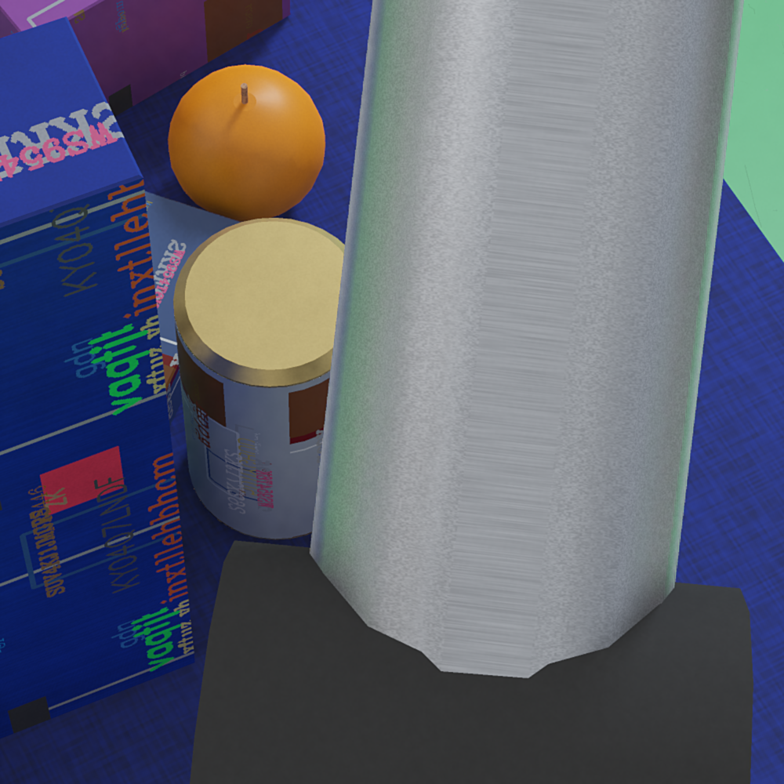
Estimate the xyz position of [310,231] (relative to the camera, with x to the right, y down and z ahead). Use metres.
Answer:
(-0.027, -0.054, 0.916)

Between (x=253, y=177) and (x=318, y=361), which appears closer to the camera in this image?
(x=318, y=361)

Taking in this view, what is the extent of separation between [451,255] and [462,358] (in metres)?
0.01

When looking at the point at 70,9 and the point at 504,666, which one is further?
the point at 70,9

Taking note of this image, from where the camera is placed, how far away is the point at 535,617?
0.38m

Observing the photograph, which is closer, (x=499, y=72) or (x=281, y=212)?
(x=499, y=72)

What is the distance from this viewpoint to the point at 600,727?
375mm

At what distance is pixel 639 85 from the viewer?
379mm

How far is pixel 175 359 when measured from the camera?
99.8cm

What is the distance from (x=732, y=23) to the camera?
1.288ft

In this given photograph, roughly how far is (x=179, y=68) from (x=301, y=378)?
0.787 feet

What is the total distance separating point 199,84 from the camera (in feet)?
3.40

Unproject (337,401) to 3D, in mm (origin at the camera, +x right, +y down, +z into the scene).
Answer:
(-8, 1, 397)

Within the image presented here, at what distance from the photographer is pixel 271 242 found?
0.91m

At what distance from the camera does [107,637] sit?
0.92 meters

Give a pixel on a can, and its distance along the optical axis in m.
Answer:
[258,370], 0.890 m

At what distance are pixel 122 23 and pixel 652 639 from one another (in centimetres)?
69.1

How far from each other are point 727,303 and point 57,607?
30.8 centimetres
